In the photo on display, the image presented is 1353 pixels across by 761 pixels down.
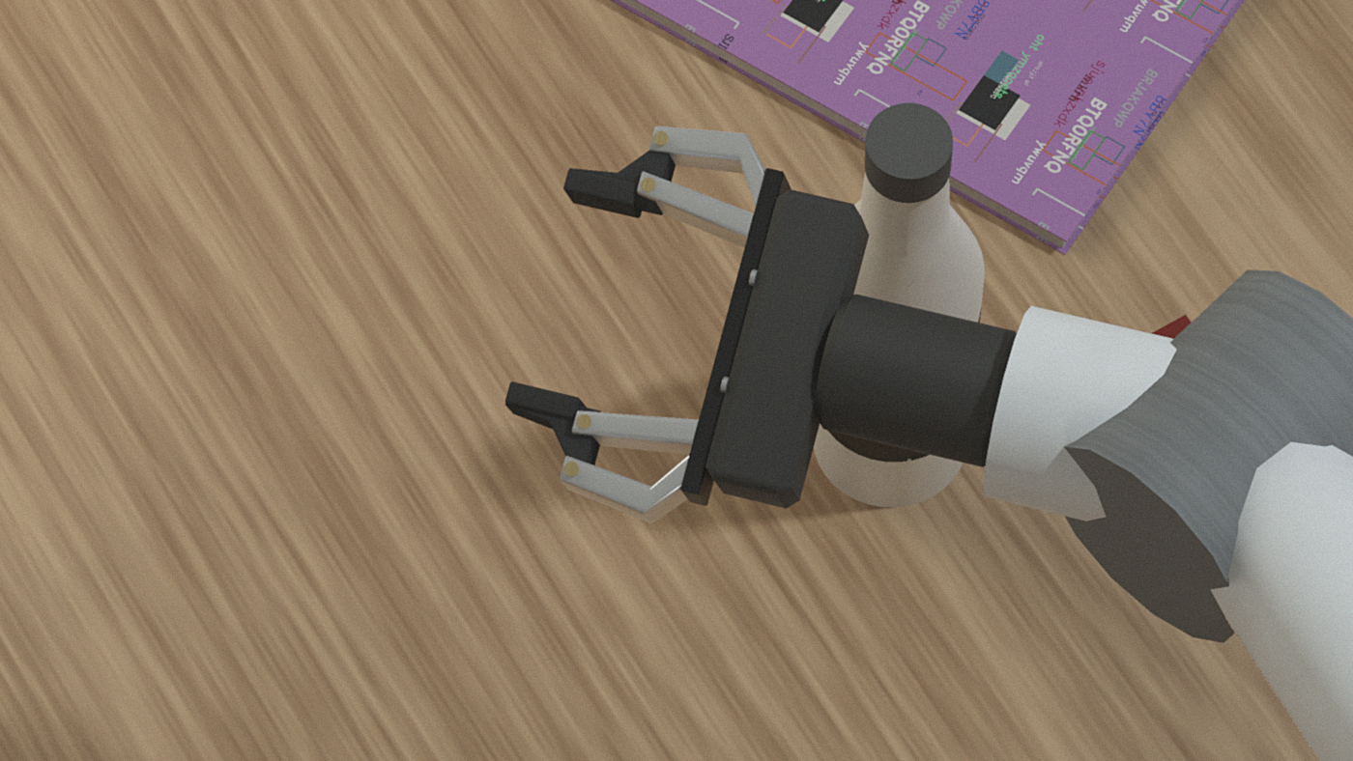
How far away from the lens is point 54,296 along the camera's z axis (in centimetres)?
180.8

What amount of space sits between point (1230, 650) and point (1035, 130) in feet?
0.76

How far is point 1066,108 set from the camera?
1827mm

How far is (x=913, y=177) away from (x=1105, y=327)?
0.20m

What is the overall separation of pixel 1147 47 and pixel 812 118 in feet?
0.45

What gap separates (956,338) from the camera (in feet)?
4.50

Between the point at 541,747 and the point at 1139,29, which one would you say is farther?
the point at 1139,29

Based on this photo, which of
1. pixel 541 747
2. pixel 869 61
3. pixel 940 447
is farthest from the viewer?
pixel 869 61

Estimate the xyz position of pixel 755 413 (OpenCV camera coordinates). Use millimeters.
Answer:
(24, 10, 1378)

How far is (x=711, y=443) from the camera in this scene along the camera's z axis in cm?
138.2

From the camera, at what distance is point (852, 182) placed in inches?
71.90

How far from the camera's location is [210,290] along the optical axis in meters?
1.81

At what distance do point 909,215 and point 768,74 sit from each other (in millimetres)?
262

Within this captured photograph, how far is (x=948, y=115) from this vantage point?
5.990 feet

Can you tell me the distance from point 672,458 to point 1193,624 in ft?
1.42

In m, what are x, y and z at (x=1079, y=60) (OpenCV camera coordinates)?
(0.161, -0.128, 1.837)

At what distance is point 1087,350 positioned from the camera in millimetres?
1360

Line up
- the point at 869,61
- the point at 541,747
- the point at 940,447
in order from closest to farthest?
1. the point at 940,447
2. the point at 541,747
3. the point at 869,61

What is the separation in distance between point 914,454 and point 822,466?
0.06 m

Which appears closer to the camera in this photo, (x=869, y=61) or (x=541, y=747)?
(x=541, y=747)

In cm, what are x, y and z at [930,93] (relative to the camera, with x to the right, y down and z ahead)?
(10.1, -11.5, 183.1)

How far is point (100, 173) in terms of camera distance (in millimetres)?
1833
